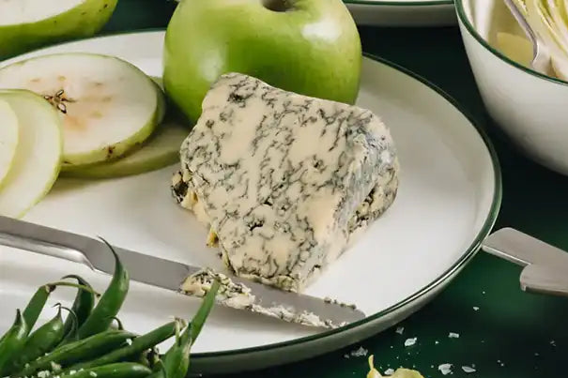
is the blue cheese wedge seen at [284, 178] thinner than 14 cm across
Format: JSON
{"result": true}
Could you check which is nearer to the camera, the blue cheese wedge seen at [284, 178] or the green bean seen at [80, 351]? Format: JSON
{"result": "green bean"}
